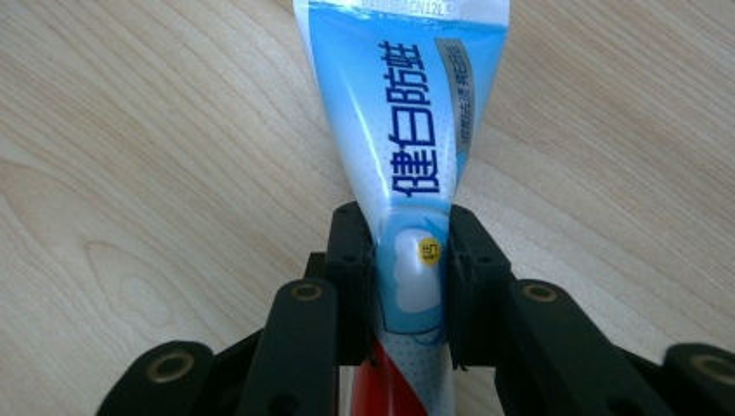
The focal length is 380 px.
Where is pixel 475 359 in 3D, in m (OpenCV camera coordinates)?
(0.023, 0.032, 0.078)

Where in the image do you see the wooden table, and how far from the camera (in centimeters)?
(130, 174), 14.4 centimeters

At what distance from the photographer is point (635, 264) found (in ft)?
0.419

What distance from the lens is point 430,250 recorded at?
0.083 m

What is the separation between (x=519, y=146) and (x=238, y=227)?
106mm

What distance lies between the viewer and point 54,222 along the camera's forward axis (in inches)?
5.67

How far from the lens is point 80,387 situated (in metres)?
0.136

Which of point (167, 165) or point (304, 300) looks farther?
point (167, 165)

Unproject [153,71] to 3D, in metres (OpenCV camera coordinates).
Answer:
(-0.085, -0.054, 0.149)

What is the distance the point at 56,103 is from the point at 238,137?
0.254ft

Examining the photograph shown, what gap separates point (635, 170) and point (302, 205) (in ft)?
0.390

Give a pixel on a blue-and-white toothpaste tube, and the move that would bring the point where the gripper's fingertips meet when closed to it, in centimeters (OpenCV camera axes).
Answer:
[408,130], offset (0.1, -2.4, -2.7)

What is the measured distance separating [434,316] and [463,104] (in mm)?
50

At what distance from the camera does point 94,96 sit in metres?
0.149

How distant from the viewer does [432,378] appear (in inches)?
3.17

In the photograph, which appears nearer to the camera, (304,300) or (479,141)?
(304,300)

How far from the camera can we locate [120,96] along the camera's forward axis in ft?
0.487

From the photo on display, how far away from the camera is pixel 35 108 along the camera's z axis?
15.0 centimetres

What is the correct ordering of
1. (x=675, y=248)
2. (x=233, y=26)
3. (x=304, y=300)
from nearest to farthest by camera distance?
1. (x=304, y=300)
2. (x=675, y=248)
3. (x=233, y=26)
